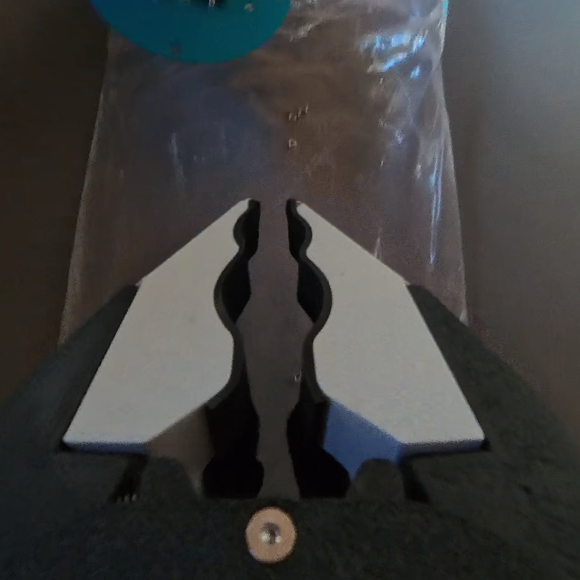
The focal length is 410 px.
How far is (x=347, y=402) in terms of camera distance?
7.2 cm

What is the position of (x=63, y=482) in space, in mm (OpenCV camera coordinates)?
(-32, 27, 61)

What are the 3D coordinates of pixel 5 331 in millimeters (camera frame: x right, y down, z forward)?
(-122, 16, 176)

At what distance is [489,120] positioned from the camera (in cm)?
20.8

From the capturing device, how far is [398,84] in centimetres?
20.5

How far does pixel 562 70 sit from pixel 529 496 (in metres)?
0.242

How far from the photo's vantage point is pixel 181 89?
201 mm

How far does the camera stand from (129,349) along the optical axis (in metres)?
0.080

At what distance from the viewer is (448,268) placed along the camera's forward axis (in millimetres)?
192

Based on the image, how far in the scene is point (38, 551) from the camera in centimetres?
5.1

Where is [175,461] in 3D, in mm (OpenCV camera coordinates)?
(-17, 24, 63)

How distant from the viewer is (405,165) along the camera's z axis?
200 millimetres

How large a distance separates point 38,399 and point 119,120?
16.8 cm

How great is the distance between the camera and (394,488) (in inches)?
2.39
